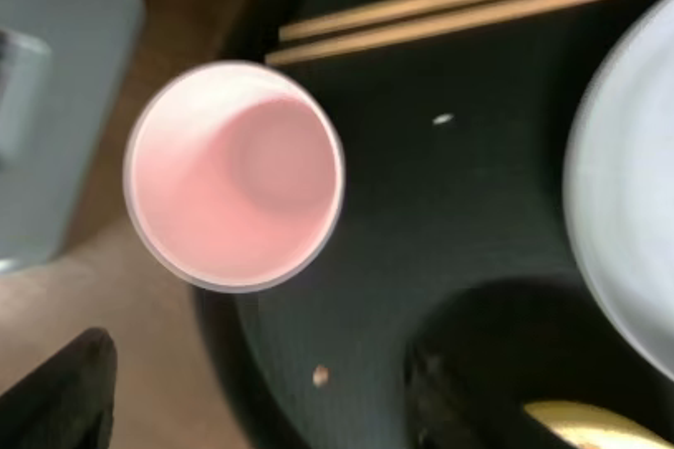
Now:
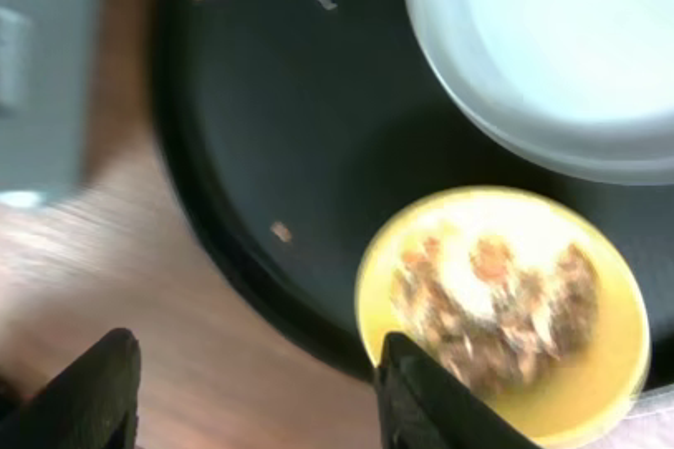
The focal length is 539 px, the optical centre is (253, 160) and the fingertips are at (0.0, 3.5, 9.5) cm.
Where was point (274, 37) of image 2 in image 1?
[370, 146]
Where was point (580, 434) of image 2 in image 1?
out of view
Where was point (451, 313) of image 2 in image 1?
out of view
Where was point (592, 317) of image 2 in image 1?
out of view
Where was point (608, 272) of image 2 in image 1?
out of view
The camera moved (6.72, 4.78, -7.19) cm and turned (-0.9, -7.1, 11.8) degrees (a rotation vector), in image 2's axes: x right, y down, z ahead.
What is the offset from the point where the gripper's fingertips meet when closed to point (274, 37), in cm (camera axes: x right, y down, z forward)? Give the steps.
In image 1: (370, 146)
Lens distortion: small
Without the rotation = (370, 146) rotated by (0.9, 7.1, -11.8) degrees = (435, 105)
Parallax in x = 435 − 274 = 161 px
Pixels from centre = 435 − 253 = 182 px
Depth = (focal length × move right − pixels from centre × move ahead) / parallax = (539 × 6.72 − 182 × (-7.19)) / 161 = (3622.08 − (-1308.58)) / 161 = 4930.66 / 161 = 30.6 cm
Right of the camera = (x − centre x) × depth / focal length = (274 − 253) × 30.6 / 539 = 1.2 cm
Down from the camera = (y − centre y) × depth / focal length = (37 − 160) × 30.6 / 539 = -7.0 cm
From the fingertips = (right, down, depth) − fingertips = (1.2, -7.0, 30.6) − (0.0, 3.5, 9.5) = (1.2, -10.5, 21.1) cm
Between the fingers? no
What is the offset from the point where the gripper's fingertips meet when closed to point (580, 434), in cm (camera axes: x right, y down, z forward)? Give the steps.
In image 1: out of view, so can't triangulate
Depth ≈ 23.2 cm
Right of the camera ≈ 14.3 cm
Down from the camera ≈ 12.0 cm
From the fingertips = (right, down, depth) − fingertips = (14.3, 12.0, 23.2) − (0.0, 3.5, 9.5) = (14.3, 8.5, 13.7) cm
Between the fingers? no
